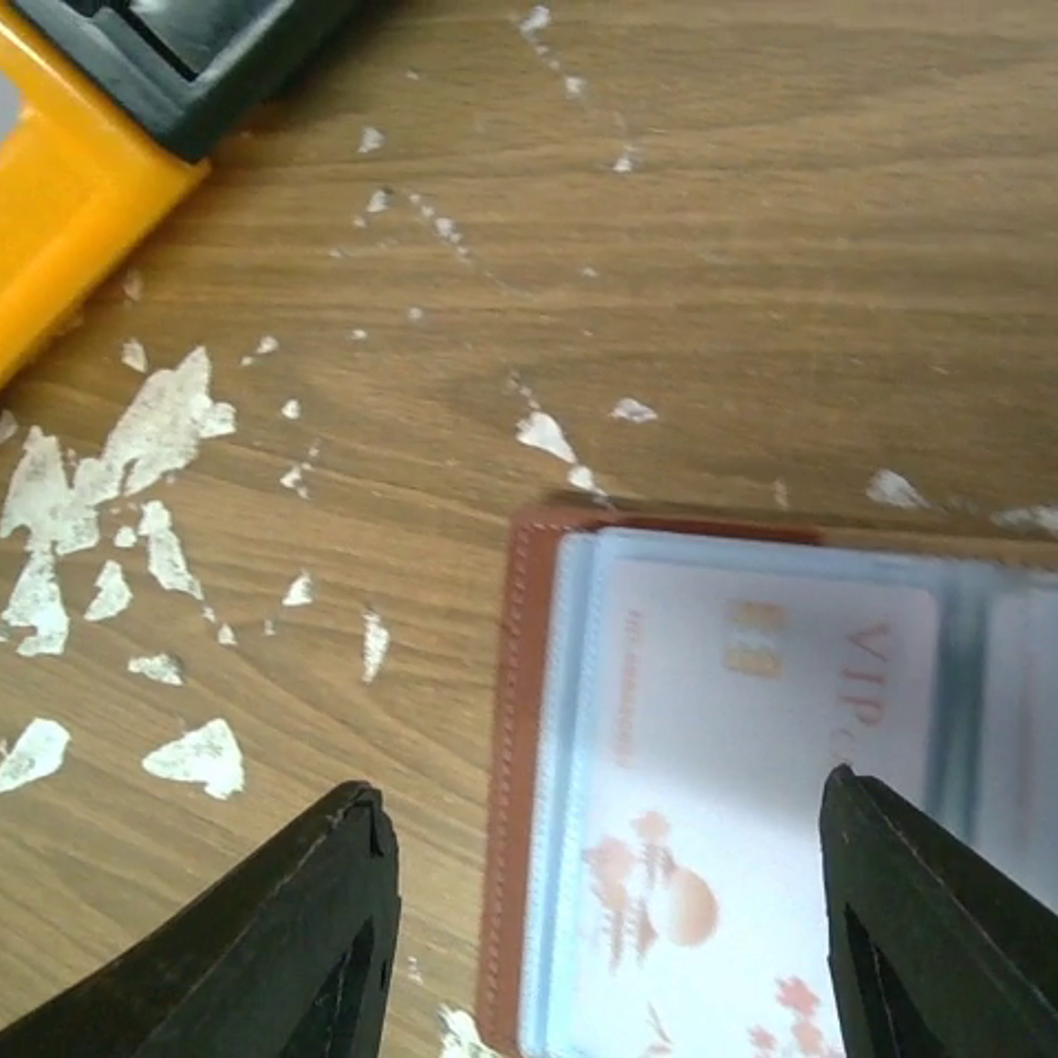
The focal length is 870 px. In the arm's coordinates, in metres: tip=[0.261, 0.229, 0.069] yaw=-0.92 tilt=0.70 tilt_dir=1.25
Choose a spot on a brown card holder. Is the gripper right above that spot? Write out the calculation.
Brown card holder: at (541, 527)
Where the gripper would land: (738, 763)
Offset right in the picture ~ -0.038 m
Offset up in the picture ~ 0.041 m
Picture right, in the arm's axes = (cos(yaw), sin(yaw)) = (cos(-0.92), sin(-0.92)) = (0.606, -0.796)
Picture up, in the arm's axes = (-sin(yaw), cos(yaw)) = (0.796, 0.606)
Move = offset right * picture right + offset up * picture up = -0.038 * (0.606, -0.796) + 0.041 * (0.796, 0.606) = (0.010, 0.055) m
Target = tip + move = (0.261, 0.229) + (0.010, 0.055) = (0.271, 0.284) m
Distance to move = sqrt(0.010**2 + 0.055**2) = 0.056 m
Lined up (within 0.02 m)? 0.056 >= 0.02, so no
